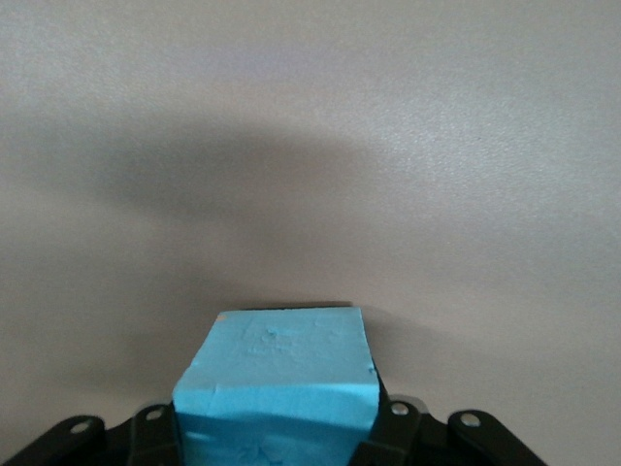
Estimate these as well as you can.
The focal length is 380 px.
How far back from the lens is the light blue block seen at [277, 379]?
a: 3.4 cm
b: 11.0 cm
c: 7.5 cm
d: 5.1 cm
b
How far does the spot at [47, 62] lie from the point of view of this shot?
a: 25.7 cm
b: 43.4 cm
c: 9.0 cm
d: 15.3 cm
d
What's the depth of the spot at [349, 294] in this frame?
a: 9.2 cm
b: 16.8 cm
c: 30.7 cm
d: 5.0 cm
b
